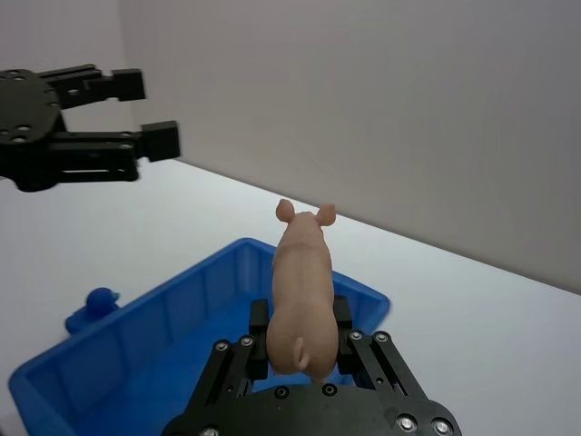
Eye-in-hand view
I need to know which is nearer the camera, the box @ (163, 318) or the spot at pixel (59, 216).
The box @ (163, 318)
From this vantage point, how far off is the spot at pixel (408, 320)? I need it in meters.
About 0.406 m
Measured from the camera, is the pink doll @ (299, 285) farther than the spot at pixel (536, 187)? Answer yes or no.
No
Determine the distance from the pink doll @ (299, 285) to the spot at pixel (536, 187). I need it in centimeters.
About 42.7 cm
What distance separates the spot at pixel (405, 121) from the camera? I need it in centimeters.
About 51.1 cm
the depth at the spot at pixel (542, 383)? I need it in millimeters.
About 337 mm
